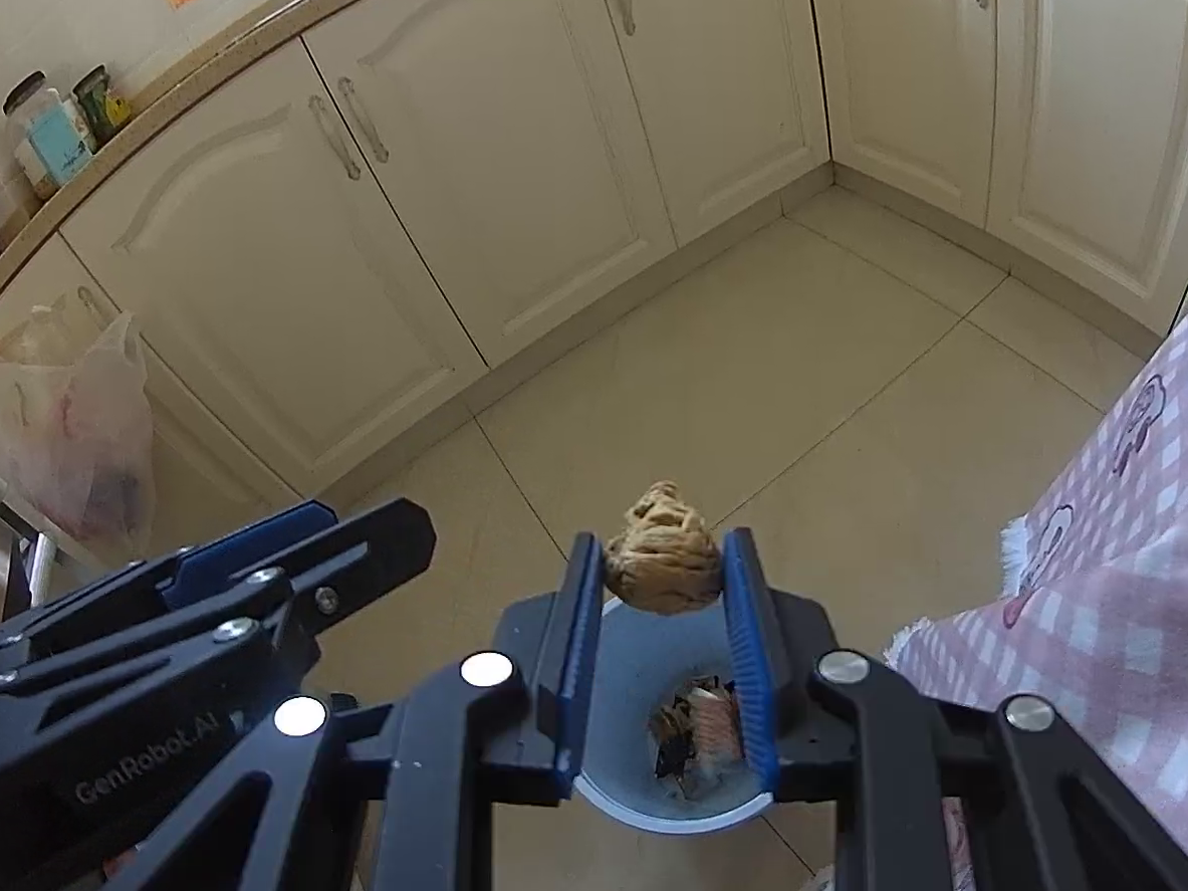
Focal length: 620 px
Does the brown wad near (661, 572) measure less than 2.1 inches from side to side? Yep.
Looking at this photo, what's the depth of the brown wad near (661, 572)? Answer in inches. Its depth is about 4.6 inches.
